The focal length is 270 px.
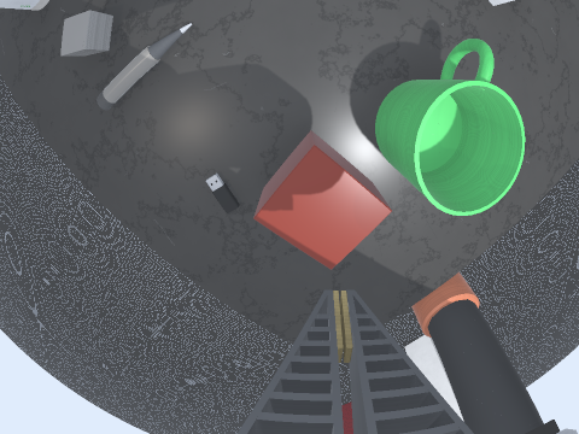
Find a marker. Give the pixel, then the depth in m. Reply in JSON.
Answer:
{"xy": [136, 69], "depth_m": 0.174}

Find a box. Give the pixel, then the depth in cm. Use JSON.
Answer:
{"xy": [321, 203], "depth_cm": 17.6}

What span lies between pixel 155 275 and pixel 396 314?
112.4 centimetres

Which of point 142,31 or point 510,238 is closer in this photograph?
point 142,31

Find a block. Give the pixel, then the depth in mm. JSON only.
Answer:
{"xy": [89, 36], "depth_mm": 145}

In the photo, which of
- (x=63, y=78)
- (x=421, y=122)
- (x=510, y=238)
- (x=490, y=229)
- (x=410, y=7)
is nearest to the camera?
(x=421, y=122)

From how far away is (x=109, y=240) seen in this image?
3.423 ft

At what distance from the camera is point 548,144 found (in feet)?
0.636

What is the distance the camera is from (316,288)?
291 millimetres

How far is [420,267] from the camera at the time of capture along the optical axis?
0.275 meters

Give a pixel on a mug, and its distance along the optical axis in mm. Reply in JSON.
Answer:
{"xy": [455, 135], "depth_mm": 201}

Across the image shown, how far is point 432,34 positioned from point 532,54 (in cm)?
12.9

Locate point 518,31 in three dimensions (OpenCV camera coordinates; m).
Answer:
(0.219, -0.188, 0.145)

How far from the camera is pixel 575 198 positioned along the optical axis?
840 millimetres

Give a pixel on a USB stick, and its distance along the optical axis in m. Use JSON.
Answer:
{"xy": [222, 193], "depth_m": 0.233}

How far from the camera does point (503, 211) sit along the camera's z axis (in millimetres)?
238

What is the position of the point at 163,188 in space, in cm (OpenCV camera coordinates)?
(-12.4, -2.7, 24.1)

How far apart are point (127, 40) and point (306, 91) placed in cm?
17.7

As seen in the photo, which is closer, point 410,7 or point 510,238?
point 410,7

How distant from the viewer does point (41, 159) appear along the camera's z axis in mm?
865

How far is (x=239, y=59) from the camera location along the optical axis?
0.614 ft

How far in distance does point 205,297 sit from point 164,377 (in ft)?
3.644
